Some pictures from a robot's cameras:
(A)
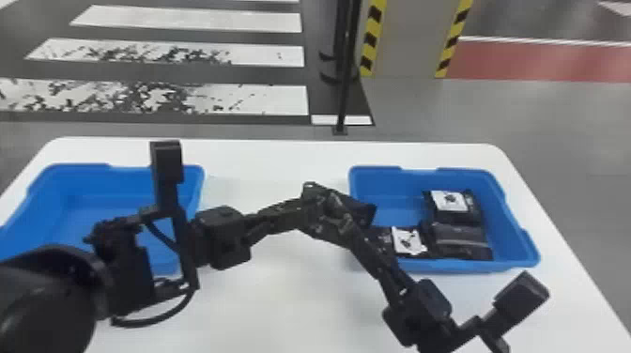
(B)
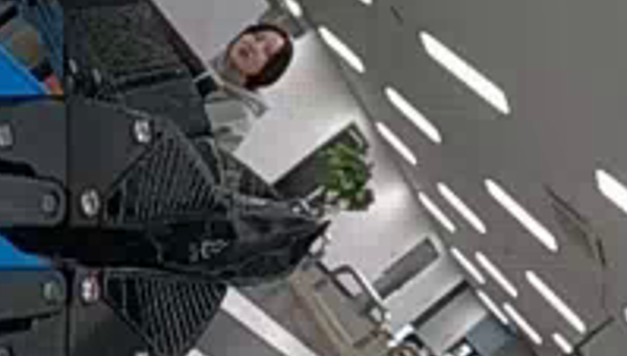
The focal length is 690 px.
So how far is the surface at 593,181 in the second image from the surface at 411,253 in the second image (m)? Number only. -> 3.72
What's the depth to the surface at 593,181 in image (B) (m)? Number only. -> 5.05
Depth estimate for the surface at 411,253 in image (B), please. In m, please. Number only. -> 8.53
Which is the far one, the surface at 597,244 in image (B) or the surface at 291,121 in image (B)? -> surface at 291,121 in image (B)
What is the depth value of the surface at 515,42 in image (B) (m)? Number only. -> 4.79
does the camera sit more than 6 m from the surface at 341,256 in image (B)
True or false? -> true
